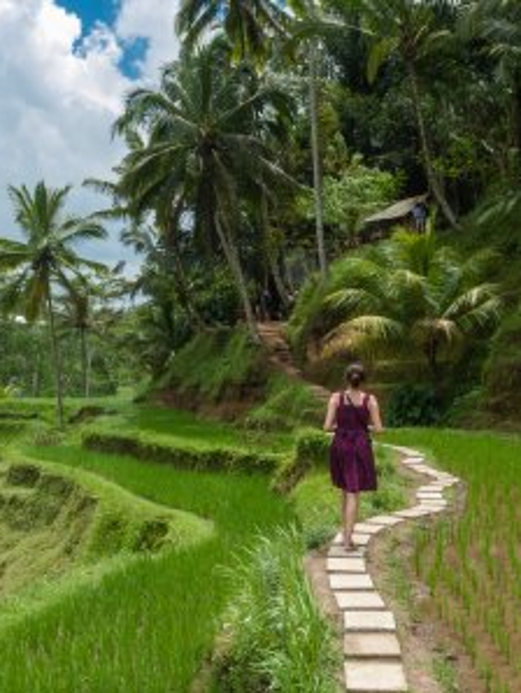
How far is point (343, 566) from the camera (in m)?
5.395
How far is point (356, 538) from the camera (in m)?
6.189
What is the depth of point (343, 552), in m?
5.762
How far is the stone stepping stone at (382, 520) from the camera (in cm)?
691.0
